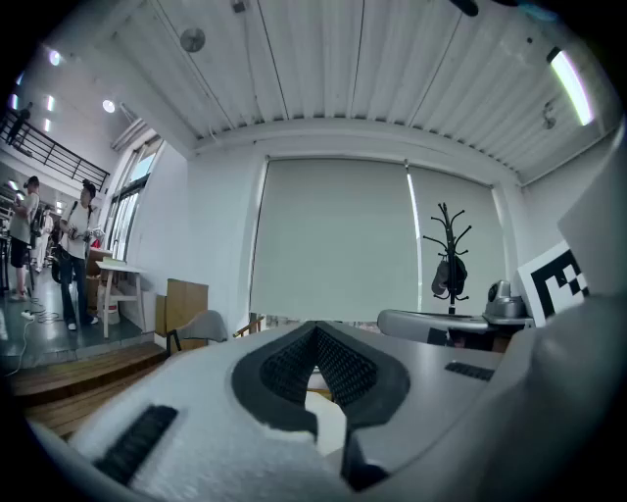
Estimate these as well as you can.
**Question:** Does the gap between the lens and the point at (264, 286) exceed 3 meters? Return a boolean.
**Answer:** false

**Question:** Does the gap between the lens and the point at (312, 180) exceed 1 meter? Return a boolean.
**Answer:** true

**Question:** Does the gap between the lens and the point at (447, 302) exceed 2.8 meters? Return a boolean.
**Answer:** false

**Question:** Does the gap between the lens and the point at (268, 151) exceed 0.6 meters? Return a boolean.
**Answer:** true

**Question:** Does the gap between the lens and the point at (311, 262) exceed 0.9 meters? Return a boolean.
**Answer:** true

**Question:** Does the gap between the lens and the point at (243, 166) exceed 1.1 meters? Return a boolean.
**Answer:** true

